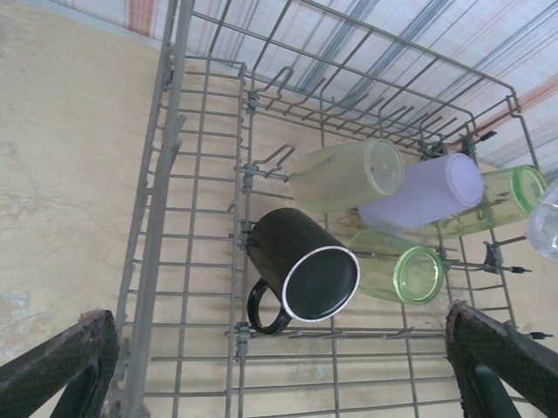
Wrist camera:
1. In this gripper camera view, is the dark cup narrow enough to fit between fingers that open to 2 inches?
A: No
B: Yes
A
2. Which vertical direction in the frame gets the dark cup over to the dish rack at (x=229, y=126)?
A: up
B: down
A
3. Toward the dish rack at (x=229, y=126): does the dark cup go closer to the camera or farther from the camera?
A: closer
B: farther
B
